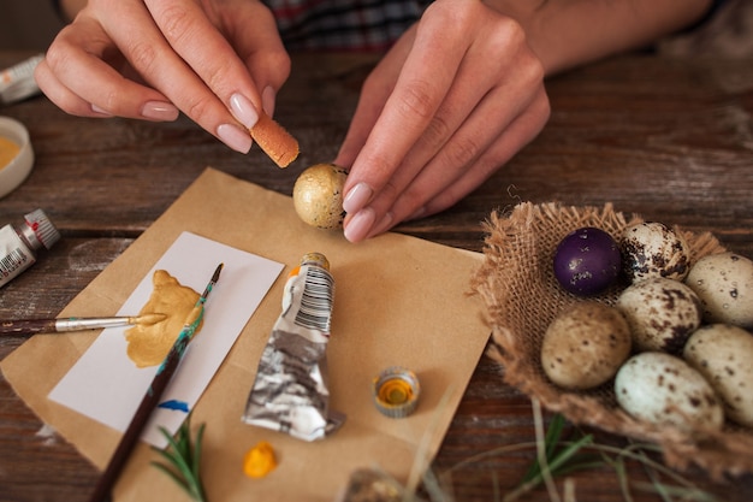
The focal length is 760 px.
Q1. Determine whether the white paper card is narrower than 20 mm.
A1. No.

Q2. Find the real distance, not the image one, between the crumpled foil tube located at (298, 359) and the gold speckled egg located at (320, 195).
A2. Close to 70 mm.

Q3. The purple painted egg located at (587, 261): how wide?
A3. I'd estimate 24 mm.

